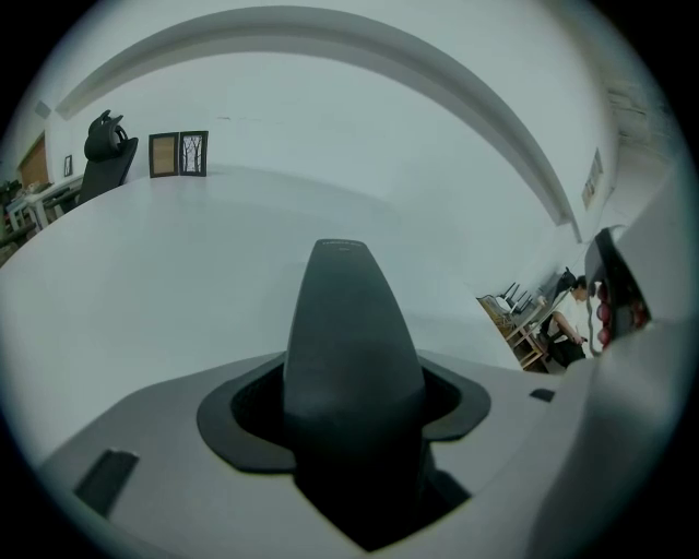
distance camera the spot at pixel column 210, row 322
The spot at pixel column 210, row 322 sits about 112 millimetres away.
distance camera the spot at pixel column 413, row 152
The spot at pixel column 413, row 152 sits about 588 millimetres away.
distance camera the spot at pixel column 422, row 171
The spot at pixel column 422, row 171 sits about 640 millimetres away.
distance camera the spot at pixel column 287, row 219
The spot at pixel column 287, row 219 sits about 285 millimetres away.
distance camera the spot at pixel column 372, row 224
The spot at pixel column 372, row 224 sits about 390 millimetres away.
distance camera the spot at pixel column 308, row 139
The spot at pixel column 308, row 139 sits about 544 millimetres away.
